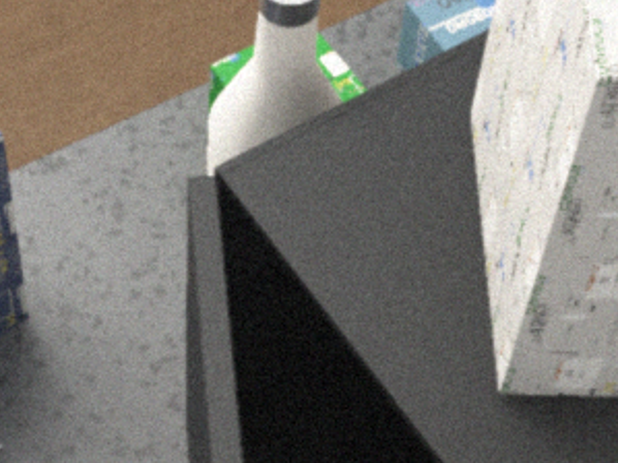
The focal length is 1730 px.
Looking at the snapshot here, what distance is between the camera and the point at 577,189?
2.082 feet

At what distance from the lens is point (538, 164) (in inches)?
26.77

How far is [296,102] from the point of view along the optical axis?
34.74 inches

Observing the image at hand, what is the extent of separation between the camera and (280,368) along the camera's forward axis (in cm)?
102.6

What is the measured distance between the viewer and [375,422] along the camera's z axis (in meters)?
1.036

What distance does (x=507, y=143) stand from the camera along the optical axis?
0.747 metres

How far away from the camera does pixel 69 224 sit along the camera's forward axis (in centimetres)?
110.7
